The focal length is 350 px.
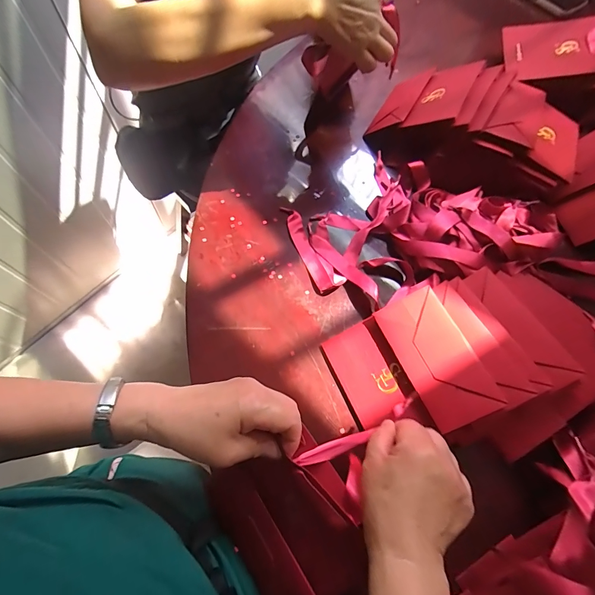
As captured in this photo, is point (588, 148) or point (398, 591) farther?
point (588, 148)

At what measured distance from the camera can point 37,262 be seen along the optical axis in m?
1.136

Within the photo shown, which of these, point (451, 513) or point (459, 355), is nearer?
point (451, 513)

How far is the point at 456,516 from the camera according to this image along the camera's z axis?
276 mm

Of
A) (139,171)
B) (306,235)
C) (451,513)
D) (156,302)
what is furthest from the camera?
(156,302)

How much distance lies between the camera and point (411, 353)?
386mm

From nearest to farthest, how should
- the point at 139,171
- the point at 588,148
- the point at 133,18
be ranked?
the point at 133,18
the point at 588,148
the point at 139,171

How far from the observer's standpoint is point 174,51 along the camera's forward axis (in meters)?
0.359

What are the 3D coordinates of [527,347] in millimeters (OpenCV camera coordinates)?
(236, 51, 379)

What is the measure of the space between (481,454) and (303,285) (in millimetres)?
276

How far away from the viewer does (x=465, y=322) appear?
390 mm

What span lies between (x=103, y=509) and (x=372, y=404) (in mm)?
270

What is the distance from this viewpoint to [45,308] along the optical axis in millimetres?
1279

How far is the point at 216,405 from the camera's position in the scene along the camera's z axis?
27.0 centimetres

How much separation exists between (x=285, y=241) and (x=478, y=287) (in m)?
0.242

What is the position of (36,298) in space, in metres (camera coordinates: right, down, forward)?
(-0.967, 0.003, 1.241)

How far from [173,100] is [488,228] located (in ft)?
1.934

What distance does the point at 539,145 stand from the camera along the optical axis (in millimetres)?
494

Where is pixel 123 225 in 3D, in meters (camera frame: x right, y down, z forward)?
(-0.629, -0.259, 1.218)

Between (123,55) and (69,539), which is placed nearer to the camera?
(69,539)

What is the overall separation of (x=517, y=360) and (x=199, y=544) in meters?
0.348

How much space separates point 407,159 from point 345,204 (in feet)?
0.368

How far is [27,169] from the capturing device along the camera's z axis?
85.4cm
